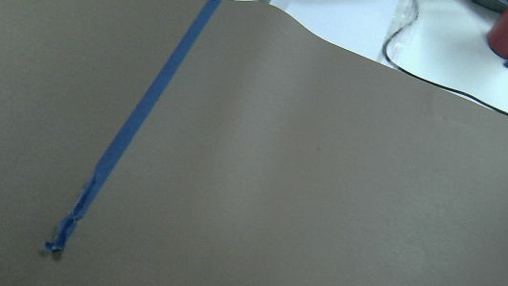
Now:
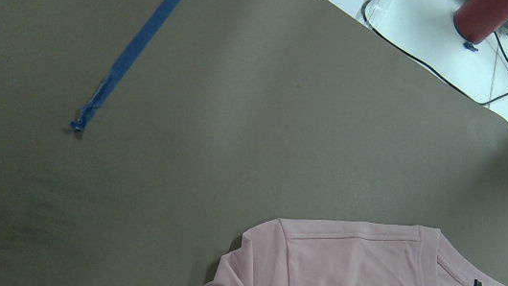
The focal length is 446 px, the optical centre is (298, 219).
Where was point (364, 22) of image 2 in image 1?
[387, 63]
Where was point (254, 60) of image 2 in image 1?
[260, 130]
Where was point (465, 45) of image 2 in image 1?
[506, 65]
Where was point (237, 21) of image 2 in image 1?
[235, 91]
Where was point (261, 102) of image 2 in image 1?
[272, 175]
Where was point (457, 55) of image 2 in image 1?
[499, 77]
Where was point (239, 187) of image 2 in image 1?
[256, 284]
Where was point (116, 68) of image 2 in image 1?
[100, 169]
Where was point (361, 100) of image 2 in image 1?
[393, 150]
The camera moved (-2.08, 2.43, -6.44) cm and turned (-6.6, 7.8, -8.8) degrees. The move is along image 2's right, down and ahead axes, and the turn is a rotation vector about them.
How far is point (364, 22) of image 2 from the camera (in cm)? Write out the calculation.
In image 1: (387, 63)
Lens distortion: small
Corrected for the turn = (387, 63) rotated by (6.6, -7.8, 8.8) degrees = (355, 18)
Shift in x = 355 - 364 = -9 px, too small to triangulate
Depth ≈ 61.0 cm
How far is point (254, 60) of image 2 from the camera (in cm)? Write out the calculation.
In image 1: (260, 130)
Lens distortion: small
Corrected for the turn = (260, 130) rotated by (6.6, -7.8, 8.8) degrees = (215, 63)
Shift in x = 215 - 254 = -39 px
Pixels from centre = 215 - 298 = -83 px
Depth = (focal length · move right - pixels from centre · move ahead) / shift = (446 · (-2.08) - (-83) · (-6.44)) / (-39) = (-927.68 - 534.52) / (-39) = -1462.2 / (-39) = 37.5 cm
